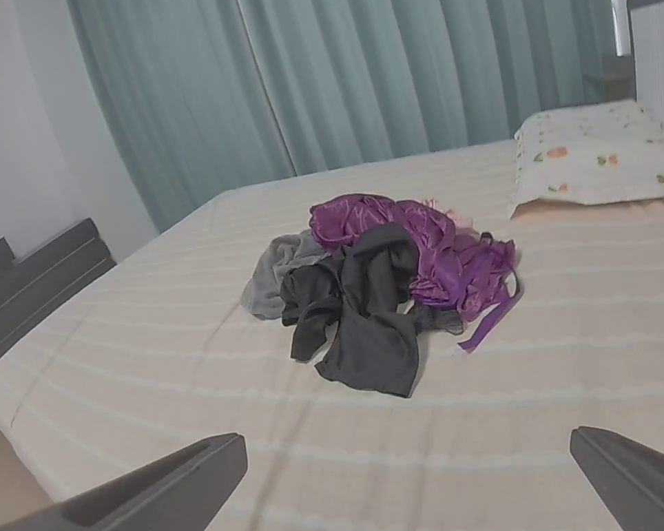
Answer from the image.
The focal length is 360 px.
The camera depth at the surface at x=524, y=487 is 25.5 centimetres.
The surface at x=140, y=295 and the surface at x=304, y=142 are 125.0 centimetres apart.
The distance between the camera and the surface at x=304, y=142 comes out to 191.9 centimetres.
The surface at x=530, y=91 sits 130.8 centimetres from the camera.
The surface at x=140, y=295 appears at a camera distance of 101.0 centimetres.
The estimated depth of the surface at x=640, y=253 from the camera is 42.5 centimetres.
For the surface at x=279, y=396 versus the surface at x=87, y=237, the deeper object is the surface at x=87, y=237.
